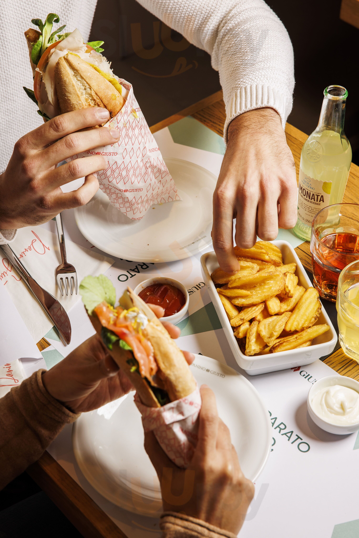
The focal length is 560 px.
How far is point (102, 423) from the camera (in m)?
0.591
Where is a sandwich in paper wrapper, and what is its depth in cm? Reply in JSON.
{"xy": [104, 89], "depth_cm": 67.7}
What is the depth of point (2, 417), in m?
0.568
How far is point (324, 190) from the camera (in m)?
0.698
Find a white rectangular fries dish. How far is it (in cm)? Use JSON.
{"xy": [282, 356], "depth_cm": 59.5}
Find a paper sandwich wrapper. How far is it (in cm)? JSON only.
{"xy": [133, 163], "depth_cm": 74.2}
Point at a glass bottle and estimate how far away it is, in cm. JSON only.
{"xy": [324, 162], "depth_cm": 68.4}
